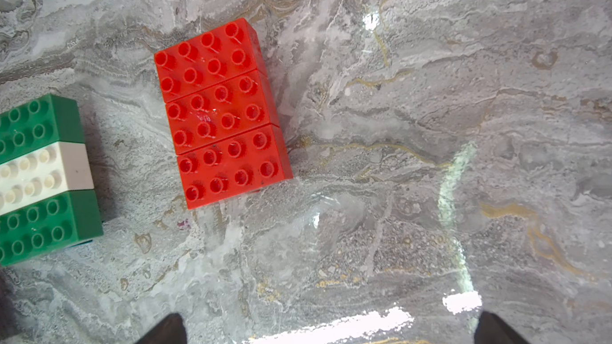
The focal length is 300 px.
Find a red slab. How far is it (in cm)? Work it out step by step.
Location: (218, 55)
Edge pixels: (158, 73), (258, 44)
Size in the image = sqrt((258 - 158)**2 + (73 - 44)**2) = 104 px
Real size ~ 6.7 cm
Distance from the camera = focal length * real size / size in the image = 300 * 6.7 / 104 = 19.3 cm
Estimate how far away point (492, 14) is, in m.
0.196
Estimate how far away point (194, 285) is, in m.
0.221
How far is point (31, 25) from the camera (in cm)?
25.5
